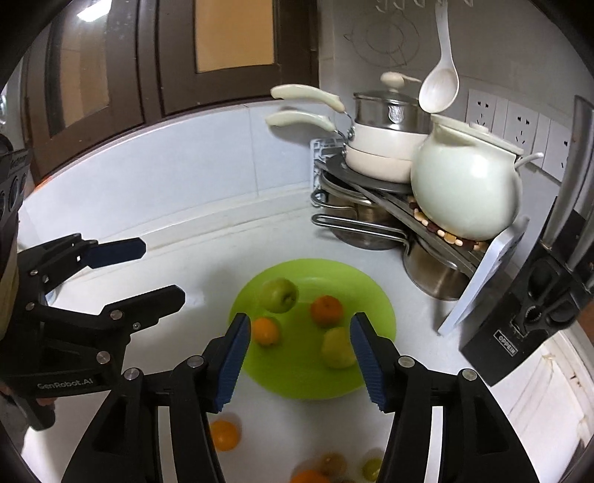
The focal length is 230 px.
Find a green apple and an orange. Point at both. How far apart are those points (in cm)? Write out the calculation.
Green apple: pixel (279, 294), depth: about 28.9 cm
Orange: pixel (326, 311), depth: about 27.9 cm
Difference in the image plane: about 6.3 cm
Depth difference = 28.9 - 27.9 = 1.0 cm
Distance = sqrt(difference in the image plane^2 + depth difference^2) = sqrt(6.3^2 + 1.0^2) = 6.4 cm
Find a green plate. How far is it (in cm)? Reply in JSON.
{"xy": [291, 369], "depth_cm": 24.4}
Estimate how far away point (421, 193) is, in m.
0.24
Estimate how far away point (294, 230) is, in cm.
47.7
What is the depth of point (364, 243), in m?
0.41
